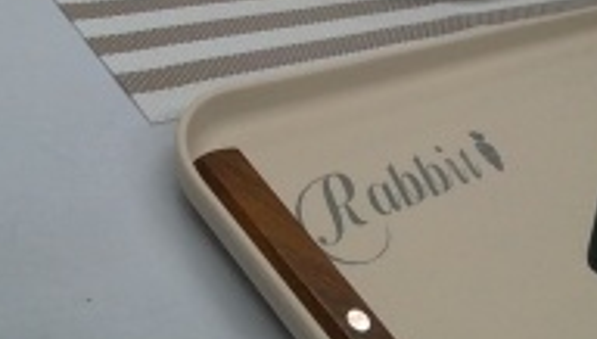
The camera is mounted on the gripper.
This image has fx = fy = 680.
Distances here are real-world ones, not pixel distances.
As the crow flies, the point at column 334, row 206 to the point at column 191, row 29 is 10cm.
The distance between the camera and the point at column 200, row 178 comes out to 18cm.
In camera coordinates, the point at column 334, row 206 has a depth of 21cm.
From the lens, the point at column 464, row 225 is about 23cm away.
